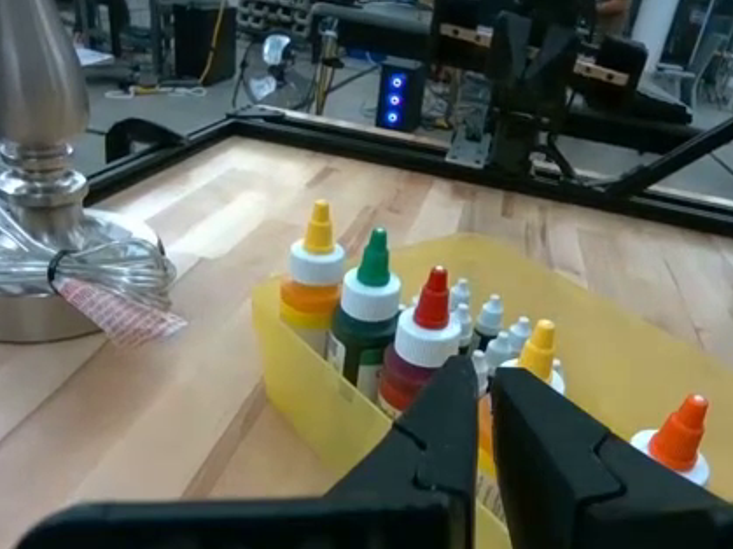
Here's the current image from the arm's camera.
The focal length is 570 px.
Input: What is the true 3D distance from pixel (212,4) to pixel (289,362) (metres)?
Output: I get 4.317 metres.
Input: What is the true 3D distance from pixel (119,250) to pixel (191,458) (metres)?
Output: I get 0.152 metres.
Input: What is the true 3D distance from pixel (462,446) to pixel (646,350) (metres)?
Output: I get 0.311 metres.
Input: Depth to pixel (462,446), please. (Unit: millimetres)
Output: Roughly 68 millimetres.
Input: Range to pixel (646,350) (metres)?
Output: Close to 0.332 metres.
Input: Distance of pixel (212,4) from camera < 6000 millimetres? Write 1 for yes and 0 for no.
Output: 1
